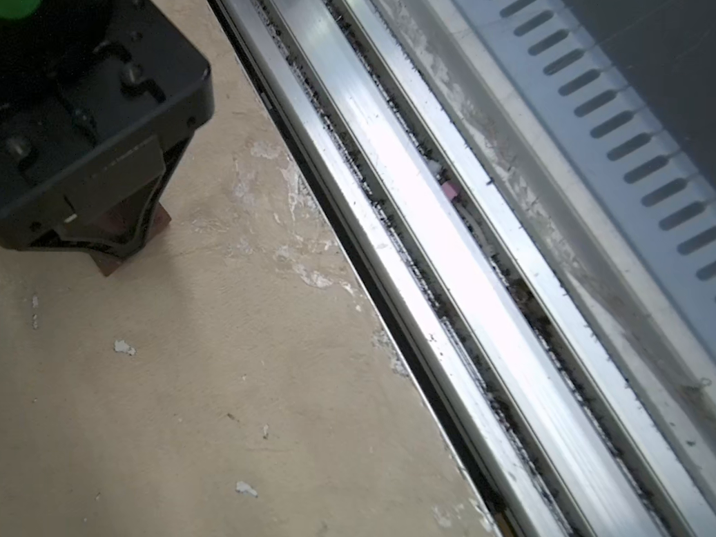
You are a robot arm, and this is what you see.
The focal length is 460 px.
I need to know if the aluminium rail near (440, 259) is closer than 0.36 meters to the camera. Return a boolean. true
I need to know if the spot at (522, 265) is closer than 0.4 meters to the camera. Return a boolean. true
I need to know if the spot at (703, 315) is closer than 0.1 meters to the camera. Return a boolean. false
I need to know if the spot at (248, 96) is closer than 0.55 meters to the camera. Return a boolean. true
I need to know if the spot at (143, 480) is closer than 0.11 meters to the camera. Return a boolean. false
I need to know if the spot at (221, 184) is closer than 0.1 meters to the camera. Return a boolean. false
